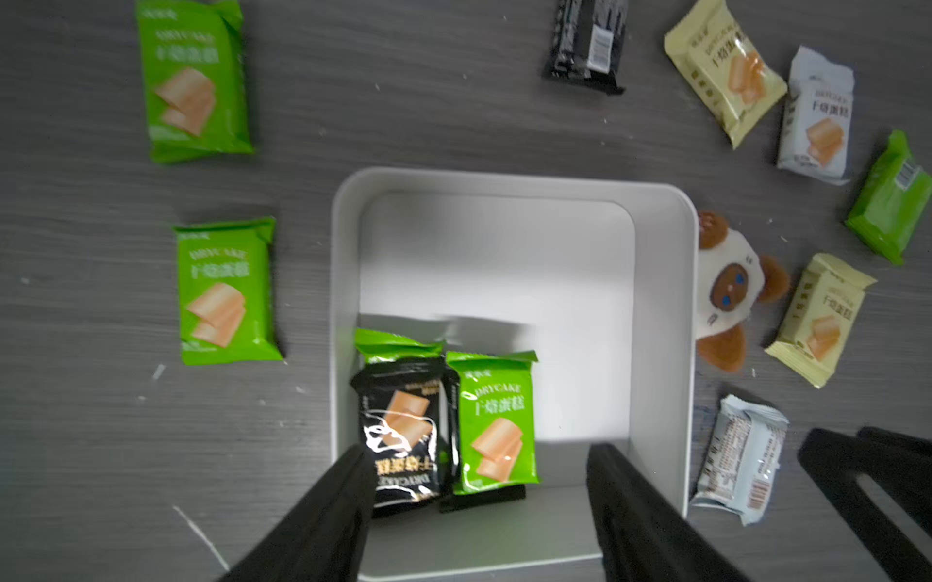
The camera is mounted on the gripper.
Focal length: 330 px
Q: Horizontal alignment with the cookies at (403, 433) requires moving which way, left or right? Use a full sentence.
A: With the gripper as reference, the cookies at (403, 433) sits to the left.
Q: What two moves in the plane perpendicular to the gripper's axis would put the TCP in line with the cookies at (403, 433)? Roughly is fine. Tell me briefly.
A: It's 0.04 m left and 0.06 m down.
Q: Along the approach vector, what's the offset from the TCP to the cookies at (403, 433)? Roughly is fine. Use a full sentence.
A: Moving straight along its axis, the tool tip reaches the level of the cookies at (403, 433) after 0.06 m.
